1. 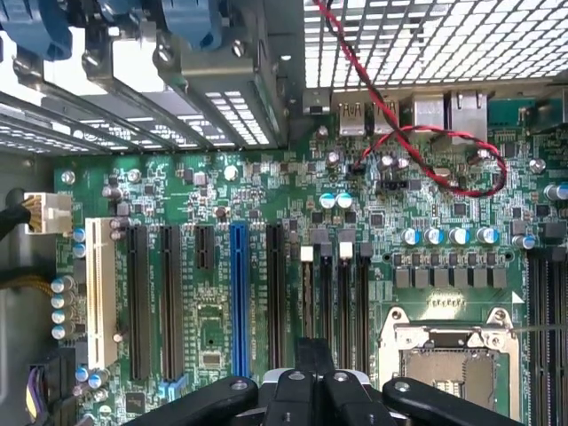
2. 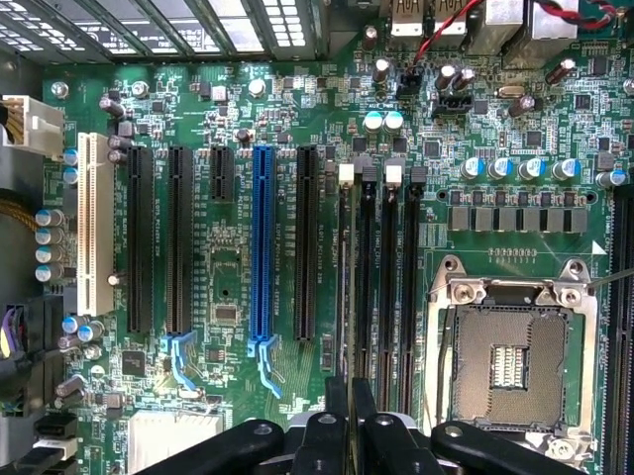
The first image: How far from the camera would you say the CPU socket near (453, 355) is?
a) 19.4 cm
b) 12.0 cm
a
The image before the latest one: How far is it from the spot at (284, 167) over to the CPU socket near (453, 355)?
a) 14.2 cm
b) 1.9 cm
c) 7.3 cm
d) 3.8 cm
a
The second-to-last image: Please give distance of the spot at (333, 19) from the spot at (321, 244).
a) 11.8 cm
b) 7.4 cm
a
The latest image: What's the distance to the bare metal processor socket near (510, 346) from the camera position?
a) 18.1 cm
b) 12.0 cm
a
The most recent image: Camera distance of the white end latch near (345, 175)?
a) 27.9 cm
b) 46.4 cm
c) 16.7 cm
c
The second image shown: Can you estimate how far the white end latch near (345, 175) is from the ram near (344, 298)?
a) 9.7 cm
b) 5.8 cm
b
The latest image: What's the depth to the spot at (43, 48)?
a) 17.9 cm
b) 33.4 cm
a
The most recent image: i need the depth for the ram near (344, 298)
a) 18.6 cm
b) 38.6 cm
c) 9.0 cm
a
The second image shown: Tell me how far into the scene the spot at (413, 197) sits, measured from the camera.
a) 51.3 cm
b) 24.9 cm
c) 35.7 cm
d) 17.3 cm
d
